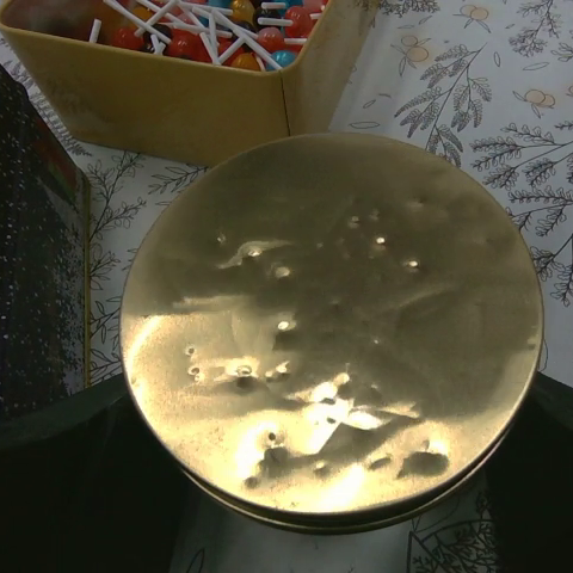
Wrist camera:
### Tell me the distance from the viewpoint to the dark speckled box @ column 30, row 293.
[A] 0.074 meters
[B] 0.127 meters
[B] 0.127 meters

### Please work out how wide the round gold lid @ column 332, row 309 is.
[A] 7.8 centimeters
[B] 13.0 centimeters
[A] 7.8 centimeters

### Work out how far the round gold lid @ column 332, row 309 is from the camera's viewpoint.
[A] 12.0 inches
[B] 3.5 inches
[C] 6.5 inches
[B] 3.5 inches

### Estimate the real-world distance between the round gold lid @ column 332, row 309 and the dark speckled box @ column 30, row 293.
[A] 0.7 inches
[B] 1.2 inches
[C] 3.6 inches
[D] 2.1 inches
[C] 3.6 inches

